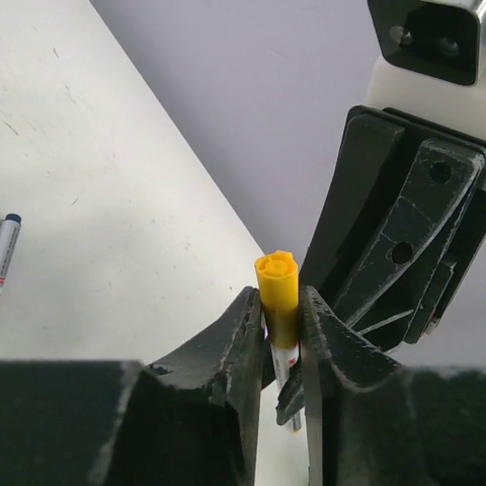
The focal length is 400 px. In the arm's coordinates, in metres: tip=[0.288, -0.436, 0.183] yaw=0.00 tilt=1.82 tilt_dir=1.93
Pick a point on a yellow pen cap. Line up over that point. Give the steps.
Yellow pen cap: pixel (277, 270)
Spot straight below the gripper: (17, 455)
Gap right in the picture ≈ -0.021 m (measured in the arm's xy plane; from this camera angle, the point appears right of the landing spot)
Gap up in the picture ≈ -0.028 m (measured in the arm's xy plane; from this camera angle, the point appears above the landing spot)
Picture right, in the arm's axes = (cos(yaw), sin(yaw)) = (cos(0.00), sin(0.00)) = (1.000, 0.000)
Picture up, in the arm's axes = (-sin(yaw), cos(yaw)) = (0.000, 1.000)
Move = gap right · picture right + gap up · picture up = -0.021 · (1.000, 0.000) + (-0.028) · (0.000, 1.000) = (-0.021, -0.028) m
Target = tip + move = (0.288, -0.436) + (-0.021, -0.028) = (0.267, -0.464) m
Length of the move = √((-0.021)² + (-0.028)²) = 0.035 m
Lined up before moving (within 0.02 m)? 0.035 ≥ 0.02, so no
